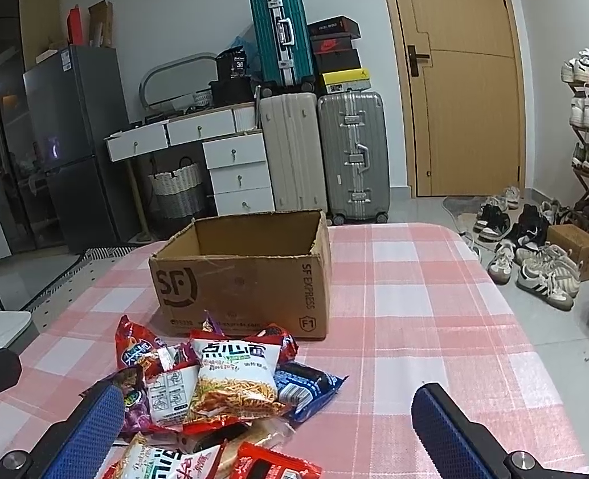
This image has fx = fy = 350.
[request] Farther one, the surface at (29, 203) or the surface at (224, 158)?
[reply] the surface at (29, 203)
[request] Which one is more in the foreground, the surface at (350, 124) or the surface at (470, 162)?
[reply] the surface at (350, 124)
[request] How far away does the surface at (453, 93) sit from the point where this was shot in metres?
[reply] 2.42 metres
